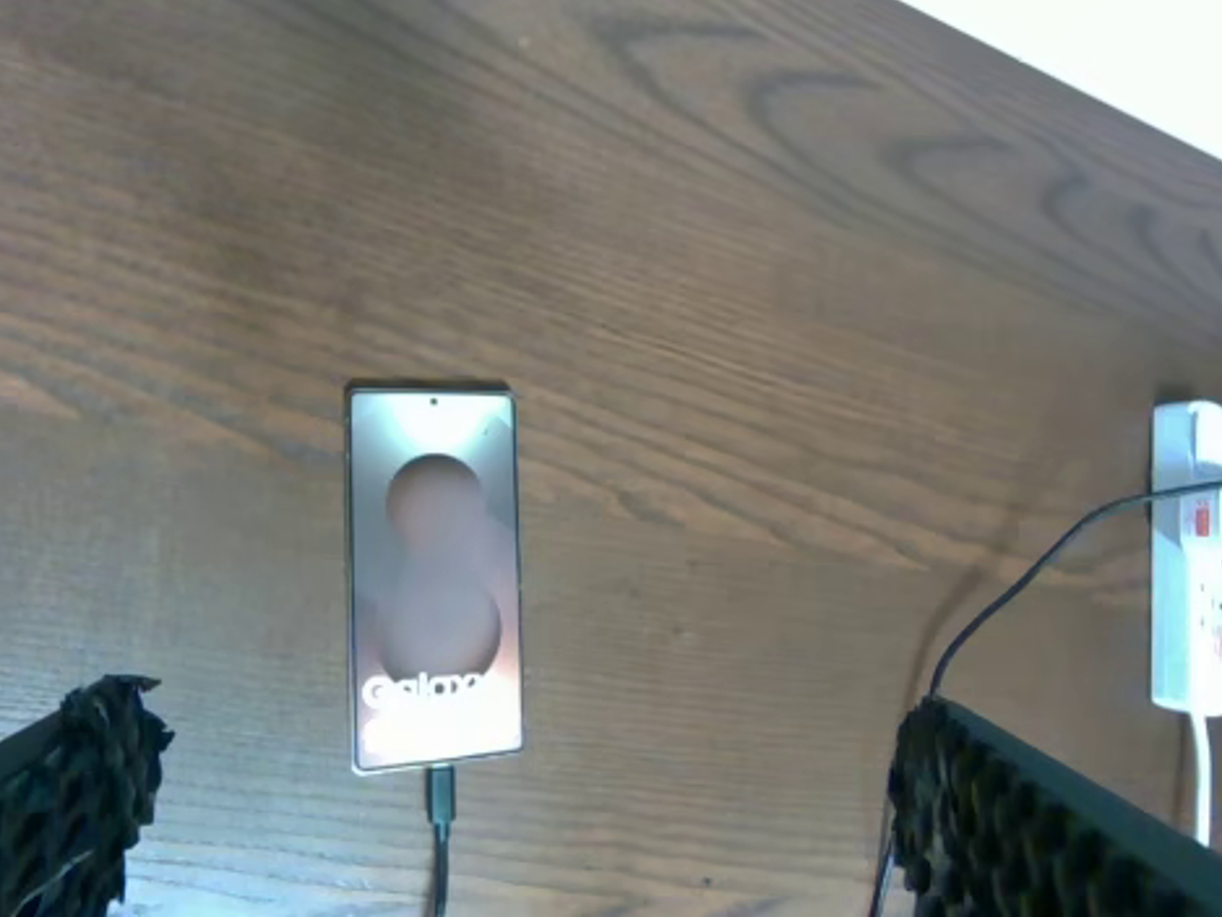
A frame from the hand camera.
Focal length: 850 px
Taking its longest dimension, the phone measures about 17 centimetres.
The phone is approximately 8 centimetres in width.
Relative to the camera, the phone sits at a depth of 38 centimetres.
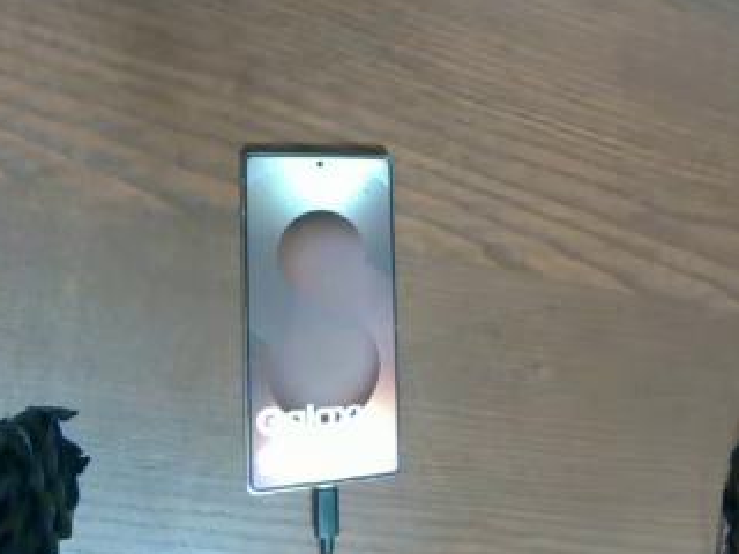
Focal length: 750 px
Relative to the camera, the phone sits at a depth of 38 centimetres.
